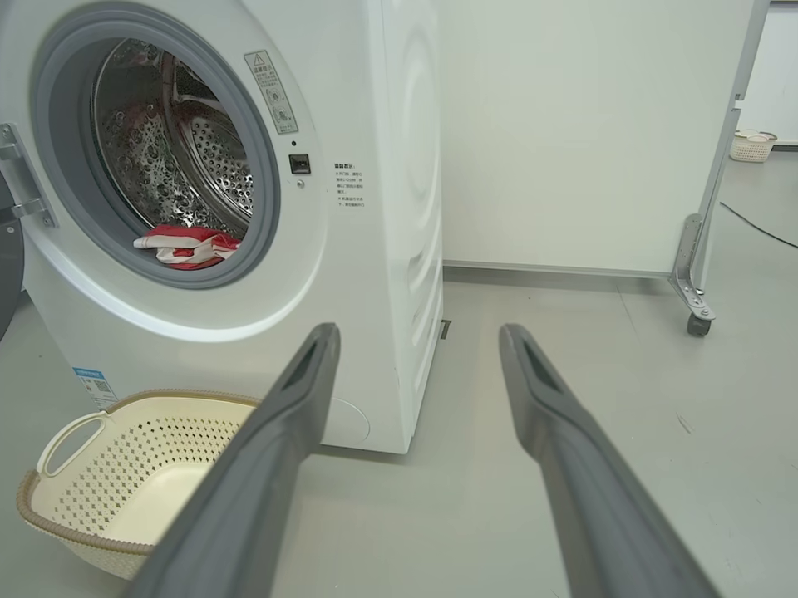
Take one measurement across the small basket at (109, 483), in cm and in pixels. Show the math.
Real size ≈ 24.6 cm
Endpoints: (66, 544), (176, 390)
Apparent size = √((176 − 66)² + (544 − 390)²) = 189 px
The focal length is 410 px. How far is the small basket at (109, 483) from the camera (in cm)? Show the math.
Distance = focal length × real size / apparent size = 410 × 24.6 / 189 = 53.4 cm
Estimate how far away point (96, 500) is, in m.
0.565
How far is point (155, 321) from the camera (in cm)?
60.9
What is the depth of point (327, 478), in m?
0.651
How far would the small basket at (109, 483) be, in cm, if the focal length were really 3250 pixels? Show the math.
Distance = focal length × real size / apparent size = 3250 × 24.6 / 189 = 423.0 cm
